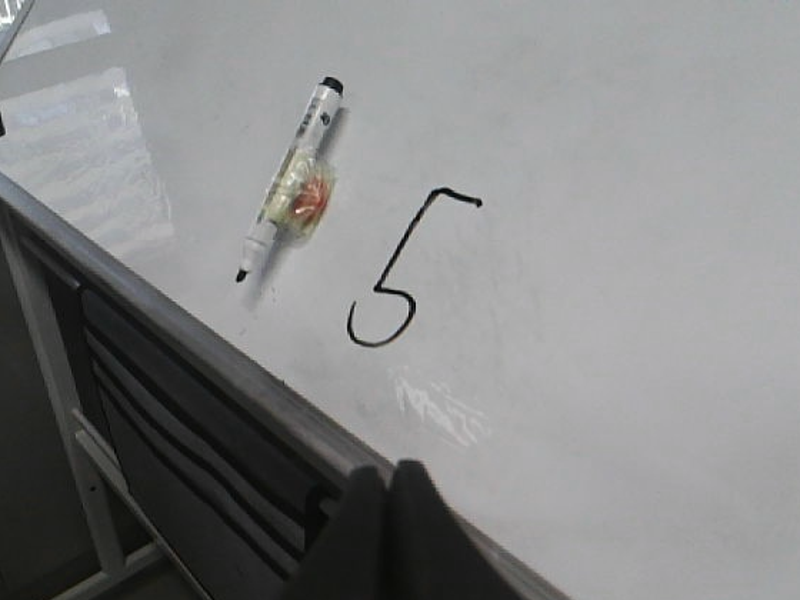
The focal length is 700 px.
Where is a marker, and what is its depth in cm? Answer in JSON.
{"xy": [323, 106], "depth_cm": 41.0}
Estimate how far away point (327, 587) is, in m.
0.08
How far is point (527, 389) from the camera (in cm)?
30.7
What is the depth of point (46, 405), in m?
1.03
